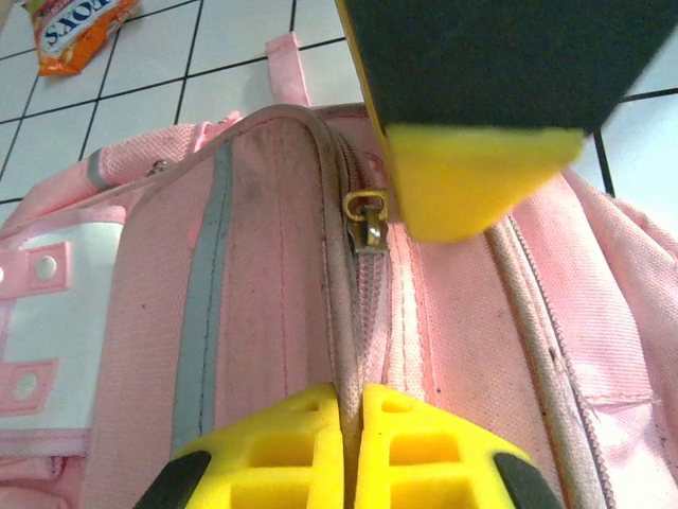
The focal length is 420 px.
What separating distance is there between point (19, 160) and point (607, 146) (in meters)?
0.491

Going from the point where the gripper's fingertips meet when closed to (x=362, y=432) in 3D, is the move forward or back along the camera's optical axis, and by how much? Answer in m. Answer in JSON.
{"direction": "back", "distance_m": 0.022}

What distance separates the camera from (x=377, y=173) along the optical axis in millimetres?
120

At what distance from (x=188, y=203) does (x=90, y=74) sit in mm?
343

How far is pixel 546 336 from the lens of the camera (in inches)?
4.14

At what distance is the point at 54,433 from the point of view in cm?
17.8

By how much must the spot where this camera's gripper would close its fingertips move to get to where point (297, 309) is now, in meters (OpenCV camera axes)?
(-0.013, -0.019, 0.029)

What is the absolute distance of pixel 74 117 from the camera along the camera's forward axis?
399 mm

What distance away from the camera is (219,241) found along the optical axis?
150 mm

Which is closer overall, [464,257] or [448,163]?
[448,163]

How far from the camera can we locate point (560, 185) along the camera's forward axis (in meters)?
0.145

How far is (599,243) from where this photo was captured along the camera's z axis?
0.456 feet

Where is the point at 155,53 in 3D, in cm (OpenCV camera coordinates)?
(-17.3, -19.3, 39.5)

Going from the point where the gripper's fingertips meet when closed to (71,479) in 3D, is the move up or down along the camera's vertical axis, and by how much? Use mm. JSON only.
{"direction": "down", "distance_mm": 60}

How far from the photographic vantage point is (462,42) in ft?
0.180

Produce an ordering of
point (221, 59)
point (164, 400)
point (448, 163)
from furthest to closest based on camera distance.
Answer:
point (221, 59)
point (164, 400)
point (448, 163)

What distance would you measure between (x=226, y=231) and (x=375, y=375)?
0.078m

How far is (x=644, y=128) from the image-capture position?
0.746 feet

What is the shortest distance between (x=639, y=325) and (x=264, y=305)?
11.6 cm

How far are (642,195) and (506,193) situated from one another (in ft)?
0.617

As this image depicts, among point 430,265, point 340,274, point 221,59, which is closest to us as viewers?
point 340,274

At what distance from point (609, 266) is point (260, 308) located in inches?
4.46

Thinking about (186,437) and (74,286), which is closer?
(186,437)

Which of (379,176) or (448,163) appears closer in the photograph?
(448,163)

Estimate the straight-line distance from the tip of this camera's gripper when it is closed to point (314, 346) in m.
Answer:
0.024

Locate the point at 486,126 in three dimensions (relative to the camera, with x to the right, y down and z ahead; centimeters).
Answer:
(2.3, -2.0, 6.4)

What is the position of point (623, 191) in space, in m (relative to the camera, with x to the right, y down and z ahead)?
(0.151, -0.035, 0.219)
